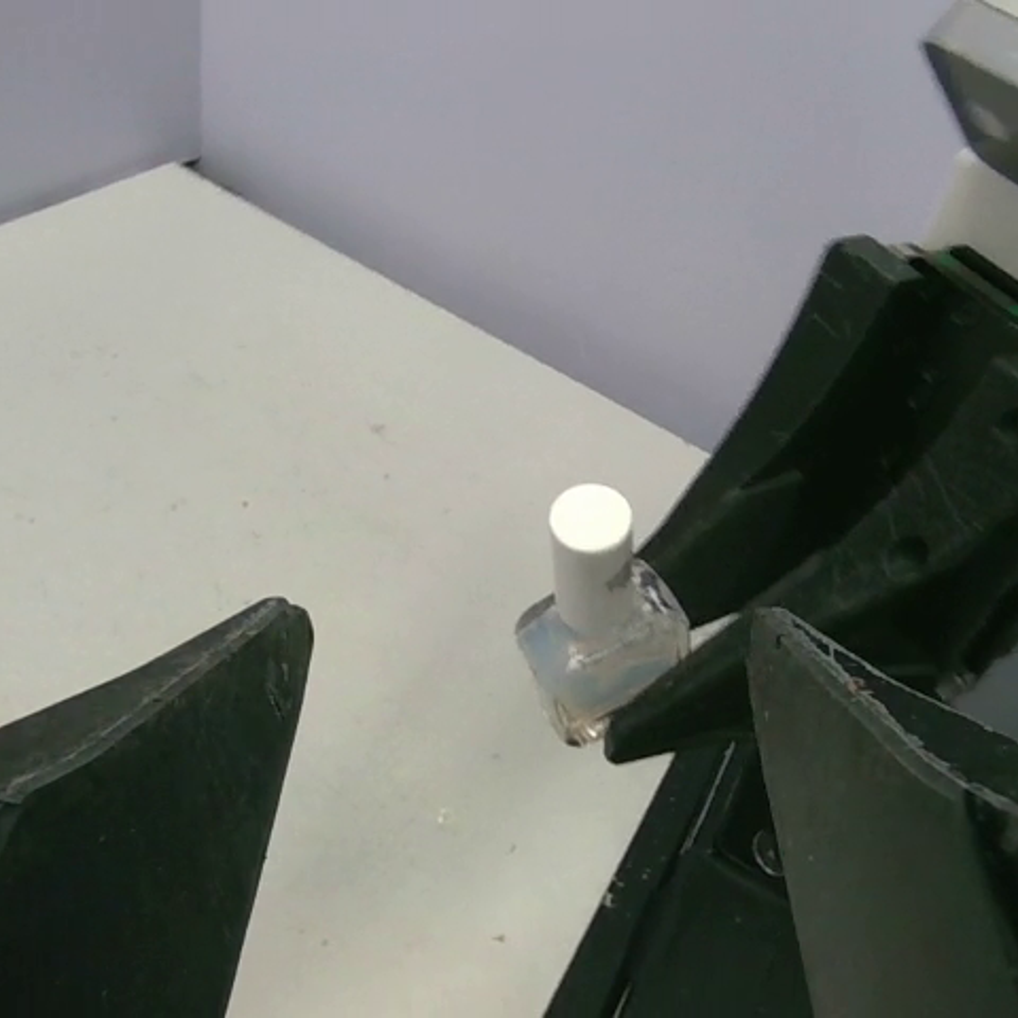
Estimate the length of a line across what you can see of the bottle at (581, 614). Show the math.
Real span: about 3.4 cm
Opposite edges: (520, 645), (658, 576)
Span in pixels = sqrt((658 - 520)^2 + (645 - 576)^2) = 154 px
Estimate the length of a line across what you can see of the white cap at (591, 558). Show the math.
Real span: about 1.4 cm
Opposite edges: (554, 560), (630, 556)
Span in pixels = sqrt((630 - 554)^2 + (560 - 556)^2) = 76 px
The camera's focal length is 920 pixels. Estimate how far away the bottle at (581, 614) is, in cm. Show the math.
Depth = focal length * real span / span in pixels = 920 * 3.4 / 154 = 20.3 cm
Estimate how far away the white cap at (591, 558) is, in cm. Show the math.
Depth = focal length * real span / span in pixels = 920 * 1.4 / 76 = 16.9 cm
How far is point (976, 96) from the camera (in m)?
0.169
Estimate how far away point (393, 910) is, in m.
0.477
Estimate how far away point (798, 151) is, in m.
0.695
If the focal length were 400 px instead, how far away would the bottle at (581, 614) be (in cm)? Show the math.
Depth = focal length * real span / span in pixels = 400 * 3.4 / 154 = 8.8 cm
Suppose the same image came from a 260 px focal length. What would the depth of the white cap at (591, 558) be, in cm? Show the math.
Depth = focal length * real span / span in pixels = 260 * 1.4 / 76 = 4.8 cm
